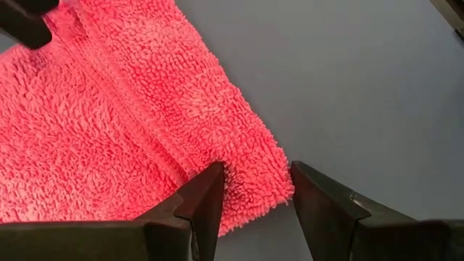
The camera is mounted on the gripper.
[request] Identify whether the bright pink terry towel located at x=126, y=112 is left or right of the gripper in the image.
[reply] Left
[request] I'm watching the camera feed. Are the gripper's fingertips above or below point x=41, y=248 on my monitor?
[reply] Above
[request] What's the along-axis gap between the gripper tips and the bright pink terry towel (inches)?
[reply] 0.9 in
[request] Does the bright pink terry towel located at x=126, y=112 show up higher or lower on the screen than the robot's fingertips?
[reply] Higher
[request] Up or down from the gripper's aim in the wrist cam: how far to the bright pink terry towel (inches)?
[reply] Up by 0.9 in
